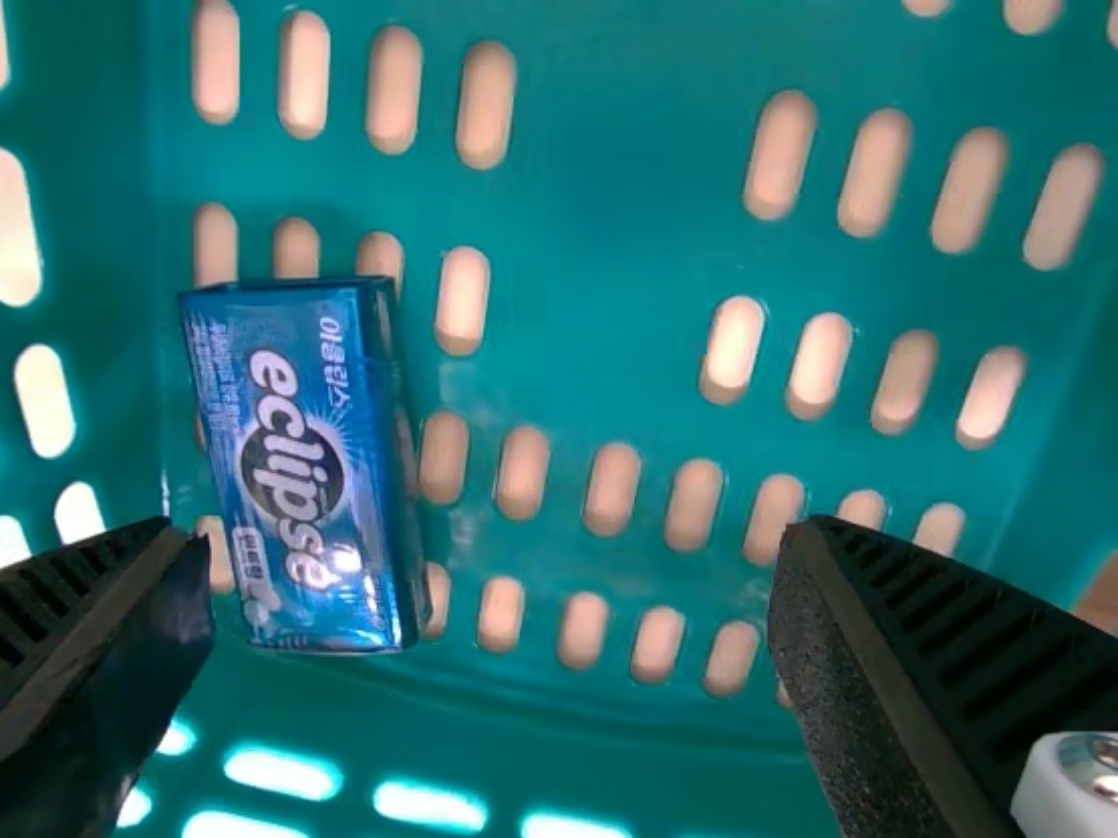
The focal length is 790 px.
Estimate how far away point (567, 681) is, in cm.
19.5
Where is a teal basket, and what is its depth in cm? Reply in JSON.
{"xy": [758, 262], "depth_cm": 15.5}
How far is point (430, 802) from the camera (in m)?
0.177
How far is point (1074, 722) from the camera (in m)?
0.073
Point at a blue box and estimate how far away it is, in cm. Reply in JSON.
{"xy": [297, 377], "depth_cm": 15.0}
